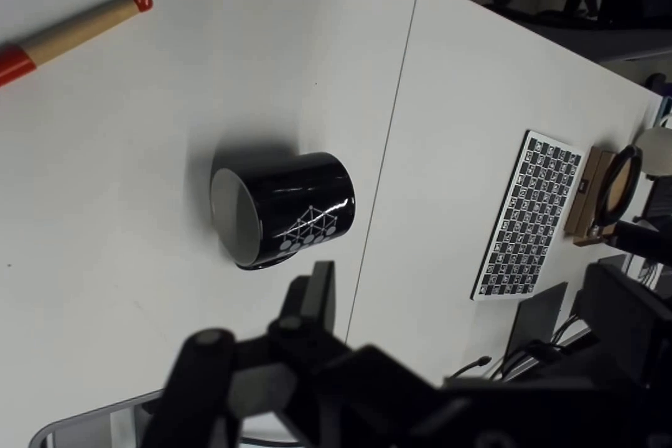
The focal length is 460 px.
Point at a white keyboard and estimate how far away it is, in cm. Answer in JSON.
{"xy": [527, 218], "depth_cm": 80.5}
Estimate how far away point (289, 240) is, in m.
0.354
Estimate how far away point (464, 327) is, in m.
0.792
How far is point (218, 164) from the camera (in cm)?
38.1
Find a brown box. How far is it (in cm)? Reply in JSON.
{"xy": [587, 193], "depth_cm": 91.8}
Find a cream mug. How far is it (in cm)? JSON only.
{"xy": [661, 149], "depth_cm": 103.7}
